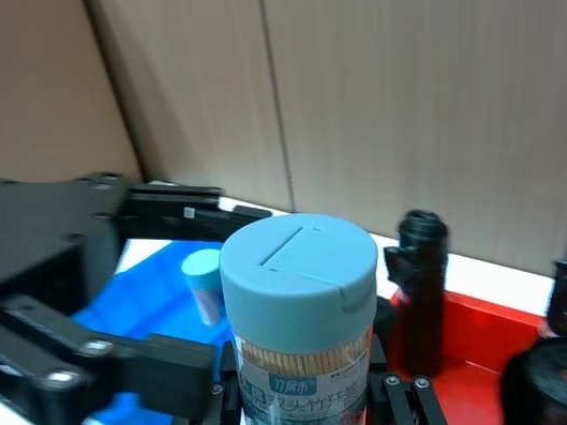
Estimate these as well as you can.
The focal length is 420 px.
the point at x=539, y=234 camera depth (cm): 47.5
the point at x=76, y=338 camera range (cm): 9.8
the point at x=312, y=238 distance from the point at x=524, y=50 (cm): 39.3
